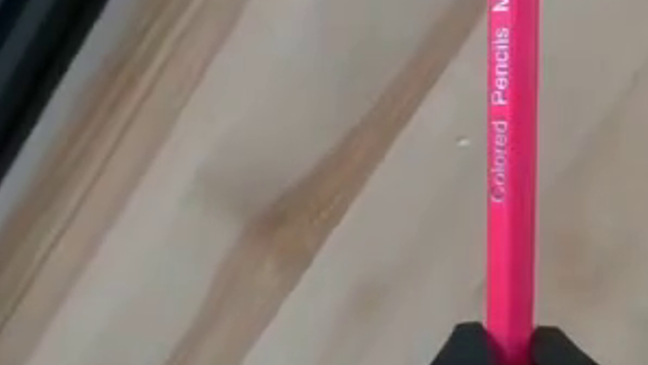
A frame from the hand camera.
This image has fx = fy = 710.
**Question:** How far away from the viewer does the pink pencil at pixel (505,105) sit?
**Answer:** 3.7 inches.

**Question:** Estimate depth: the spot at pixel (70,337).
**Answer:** 9.5 inches.

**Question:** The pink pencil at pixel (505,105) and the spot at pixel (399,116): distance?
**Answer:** 4.4 inches.

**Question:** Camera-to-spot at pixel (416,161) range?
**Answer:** 8.0 inches.

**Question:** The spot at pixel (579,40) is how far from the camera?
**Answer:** 7.4 inches.

